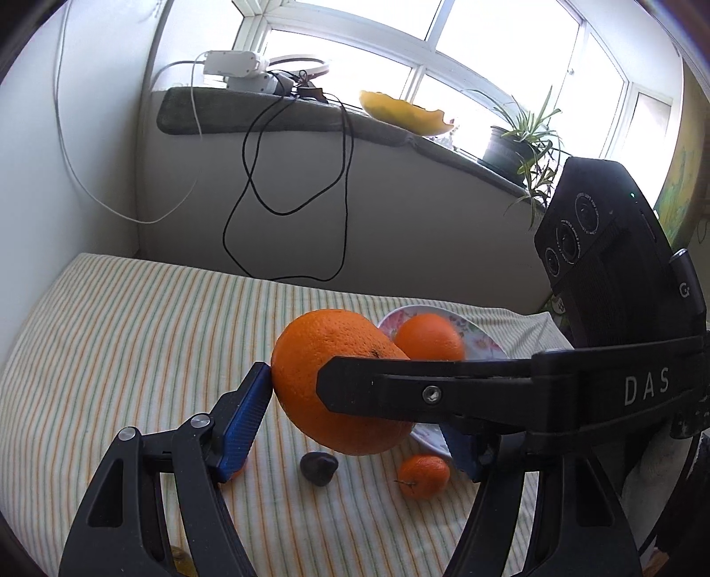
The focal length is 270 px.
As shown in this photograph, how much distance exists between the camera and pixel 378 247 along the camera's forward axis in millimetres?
541

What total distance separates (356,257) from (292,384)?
1.520 feet

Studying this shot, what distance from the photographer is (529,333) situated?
1.268 feet

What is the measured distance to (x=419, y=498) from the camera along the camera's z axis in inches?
5.87

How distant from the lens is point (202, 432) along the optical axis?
65 millimetres

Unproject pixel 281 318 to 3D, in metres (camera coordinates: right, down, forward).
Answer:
(-0.067, 0.023, 0.264)

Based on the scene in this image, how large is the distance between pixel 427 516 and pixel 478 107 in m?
1.499

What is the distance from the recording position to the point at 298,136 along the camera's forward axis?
372 mm

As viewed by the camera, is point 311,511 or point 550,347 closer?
point 311,511

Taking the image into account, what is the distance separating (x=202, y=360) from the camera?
20.0 centimetres

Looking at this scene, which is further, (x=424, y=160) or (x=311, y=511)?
(x=424, y=160)

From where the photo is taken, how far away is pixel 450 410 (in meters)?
0.063

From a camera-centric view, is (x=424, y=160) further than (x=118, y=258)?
Yes

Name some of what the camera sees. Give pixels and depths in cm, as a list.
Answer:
- dark fruit (319,466): 15.2 cm
- striped cloth (133,337): 18.4 cm
- loose mandarin (424,475): 15.2 cm

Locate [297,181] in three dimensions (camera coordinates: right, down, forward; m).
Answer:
(-0.087, -0.190, 0.423)

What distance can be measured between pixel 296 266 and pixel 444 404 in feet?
1.625

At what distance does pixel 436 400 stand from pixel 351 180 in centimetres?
43.8

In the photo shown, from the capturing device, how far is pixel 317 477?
14.9cm
